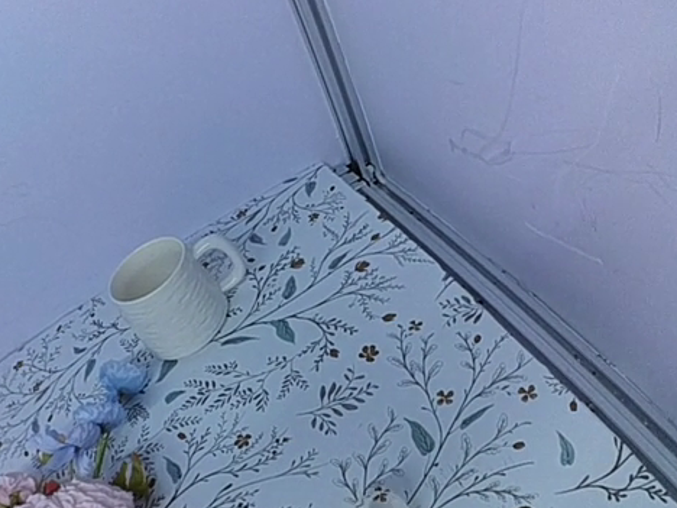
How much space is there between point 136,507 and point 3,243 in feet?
1.25

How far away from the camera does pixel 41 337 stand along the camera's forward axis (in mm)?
578

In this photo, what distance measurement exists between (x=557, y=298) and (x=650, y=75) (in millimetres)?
245

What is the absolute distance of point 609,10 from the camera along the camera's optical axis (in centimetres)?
20.5

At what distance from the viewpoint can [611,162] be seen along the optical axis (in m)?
0.27

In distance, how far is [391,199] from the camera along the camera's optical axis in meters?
0.58

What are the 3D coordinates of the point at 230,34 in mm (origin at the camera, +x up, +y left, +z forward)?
(253, 123, 520)

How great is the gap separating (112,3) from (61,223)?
0.27 m

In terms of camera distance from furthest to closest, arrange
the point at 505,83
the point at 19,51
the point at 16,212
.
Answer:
the point at 16,212 → the point at 19,51 → the point at 505,83

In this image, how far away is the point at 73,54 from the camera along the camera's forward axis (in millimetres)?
452

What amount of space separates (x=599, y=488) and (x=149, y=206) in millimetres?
557

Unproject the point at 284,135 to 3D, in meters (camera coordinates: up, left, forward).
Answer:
(0.152, 0.069, 0.616)

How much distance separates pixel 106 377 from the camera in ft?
1.40

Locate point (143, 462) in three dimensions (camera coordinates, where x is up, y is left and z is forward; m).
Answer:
(-0.182, 0.174, 0.386)

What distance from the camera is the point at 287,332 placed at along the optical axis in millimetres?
449

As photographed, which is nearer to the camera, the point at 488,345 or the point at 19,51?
the point at 488,345

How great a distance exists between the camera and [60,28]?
17.01 inches

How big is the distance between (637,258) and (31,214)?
2.012 ft

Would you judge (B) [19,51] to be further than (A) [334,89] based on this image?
No

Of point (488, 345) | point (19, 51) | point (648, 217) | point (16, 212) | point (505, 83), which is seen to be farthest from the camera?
point (16, 212)

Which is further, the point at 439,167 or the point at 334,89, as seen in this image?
the point at 334,89

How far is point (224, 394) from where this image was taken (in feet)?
1.37

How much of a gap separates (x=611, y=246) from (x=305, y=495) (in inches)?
11.03
